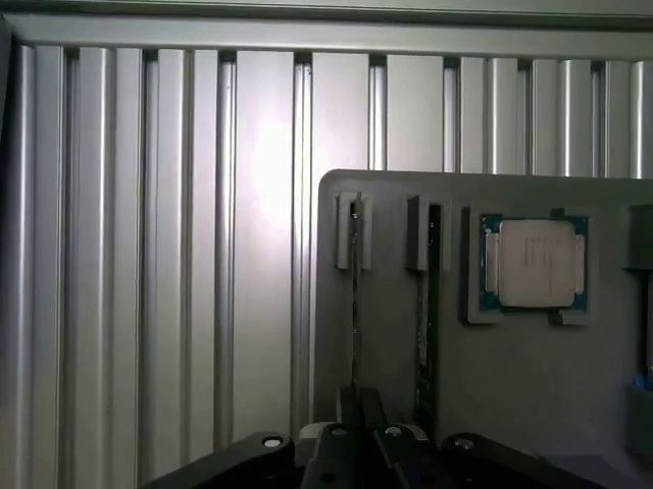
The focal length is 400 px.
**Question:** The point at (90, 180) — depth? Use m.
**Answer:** 0.21 m

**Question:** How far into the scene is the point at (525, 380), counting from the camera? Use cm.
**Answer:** 20 cm

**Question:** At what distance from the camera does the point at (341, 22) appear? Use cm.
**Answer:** 21 cm

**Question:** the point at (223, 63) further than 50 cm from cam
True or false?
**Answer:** false

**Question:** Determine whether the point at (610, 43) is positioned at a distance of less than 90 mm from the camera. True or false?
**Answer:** false

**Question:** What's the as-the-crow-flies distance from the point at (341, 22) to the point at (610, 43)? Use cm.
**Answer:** 15 cm

